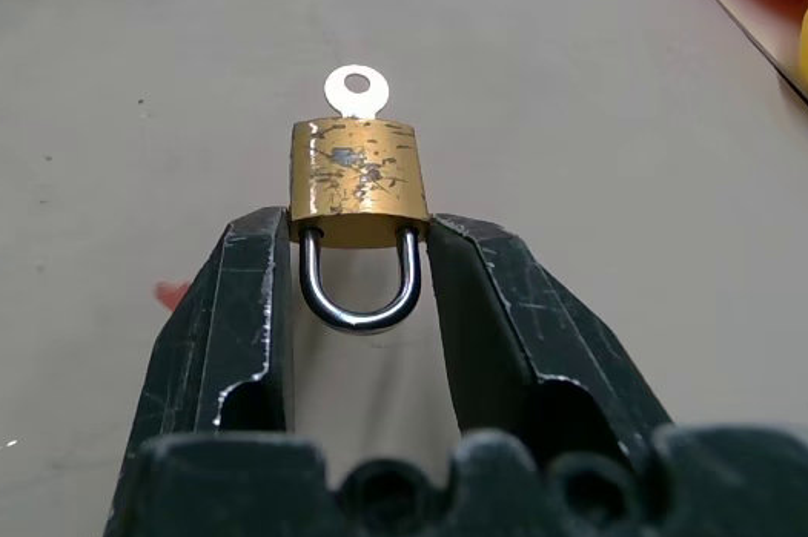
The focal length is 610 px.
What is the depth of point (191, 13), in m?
0.185
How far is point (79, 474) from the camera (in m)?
0.104
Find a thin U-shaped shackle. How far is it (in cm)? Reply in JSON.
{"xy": [341, 319], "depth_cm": 10.1}
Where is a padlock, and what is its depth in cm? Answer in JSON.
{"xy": [358, 189], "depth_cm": 10.8}
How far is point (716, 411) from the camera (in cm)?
14.1
